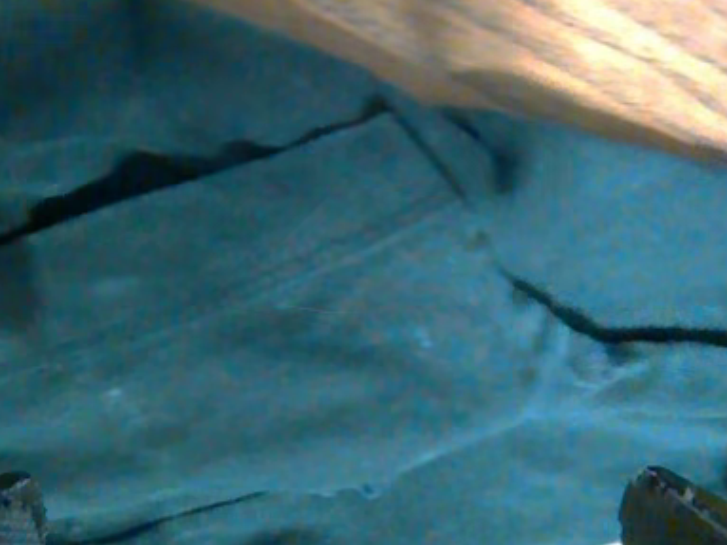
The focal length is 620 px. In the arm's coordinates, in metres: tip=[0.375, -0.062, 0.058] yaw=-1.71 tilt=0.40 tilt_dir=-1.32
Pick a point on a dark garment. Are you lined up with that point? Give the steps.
Dark garment: at (333, 321)
Going straight down, the gripper lands at: (257, 379)
Offset right in the picture ≈ 0.018 m
Offset up in the picture ≈ 0.011 m
Picture right, in the arm's axes = (cos(yaw), sin(yaw)) = (cos(-1.71), sin(-1.71)) = (-0.139, -0.990)
Picture up, in the arm's axes = (-sin(yaw), cos(yaw)) = (0.990, -0.139)
Move = offset right * picture right + offset up * picture up = 0.018 * (-0.139, -0.990) + 0.011 * (0.990, -0.139) = (0.008, -0.019) m
Goal = tip + move = (0.375, -0.062) + (0.008, -0.019) = (0.383, -0.081) m
Distance to move = sqrt(0.008^2 + (-0.019)^2) = 0.021 m
Lined up (within 0.02 m)? 0.021 >= 0.02, so no
